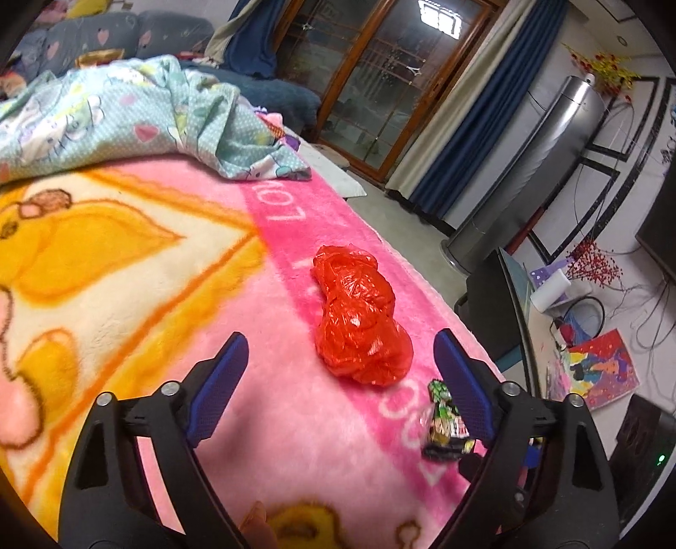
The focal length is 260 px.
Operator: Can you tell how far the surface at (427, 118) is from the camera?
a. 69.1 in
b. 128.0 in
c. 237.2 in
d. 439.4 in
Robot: a.
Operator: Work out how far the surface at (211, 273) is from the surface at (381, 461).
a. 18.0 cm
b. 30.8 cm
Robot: a.
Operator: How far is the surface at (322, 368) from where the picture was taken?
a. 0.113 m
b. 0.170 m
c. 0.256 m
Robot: b.
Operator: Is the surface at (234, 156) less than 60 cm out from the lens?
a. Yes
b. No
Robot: a.
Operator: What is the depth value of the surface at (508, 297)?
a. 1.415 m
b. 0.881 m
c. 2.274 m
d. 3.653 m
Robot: b.
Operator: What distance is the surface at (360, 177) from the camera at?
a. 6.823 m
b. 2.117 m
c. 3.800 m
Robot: b.
